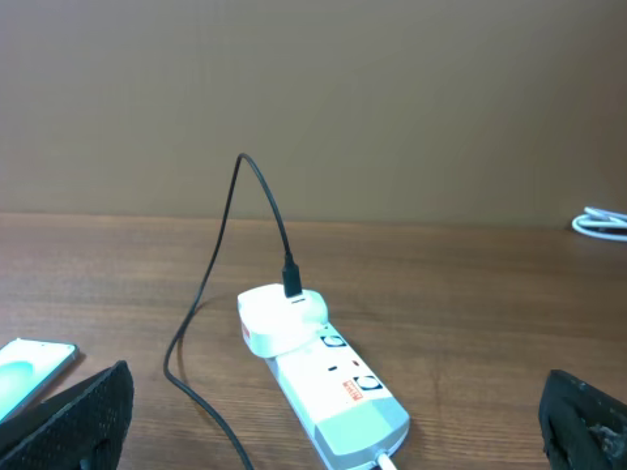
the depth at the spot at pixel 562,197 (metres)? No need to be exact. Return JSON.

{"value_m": 0.59}

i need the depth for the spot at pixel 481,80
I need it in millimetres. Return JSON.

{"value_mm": 540}

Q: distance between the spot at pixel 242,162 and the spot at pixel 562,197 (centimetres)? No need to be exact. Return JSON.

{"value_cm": 47}

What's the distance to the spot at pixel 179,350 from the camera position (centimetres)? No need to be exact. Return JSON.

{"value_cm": 39}

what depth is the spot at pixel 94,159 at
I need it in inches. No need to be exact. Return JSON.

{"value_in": 26}

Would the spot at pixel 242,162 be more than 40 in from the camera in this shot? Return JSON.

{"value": false}

